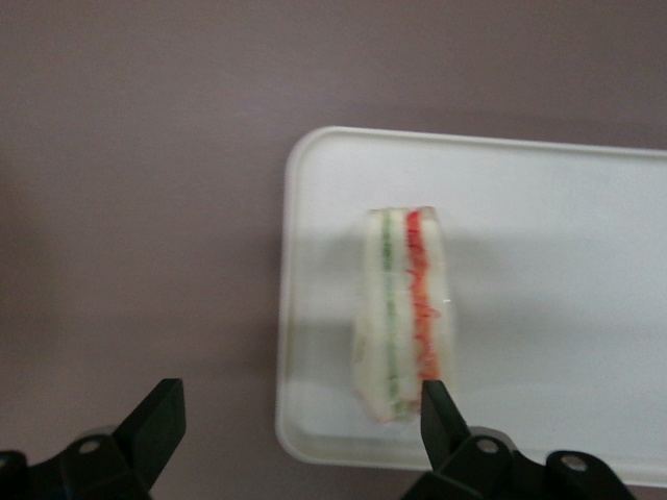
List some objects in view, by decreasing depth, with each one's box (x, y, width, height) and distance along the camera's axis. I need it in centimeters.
1. white plastic tray: [276, 128, 391, 357], 30.6 cm
2. wrapped sandwich: [352, 207, 101, 215], 23.9 cm

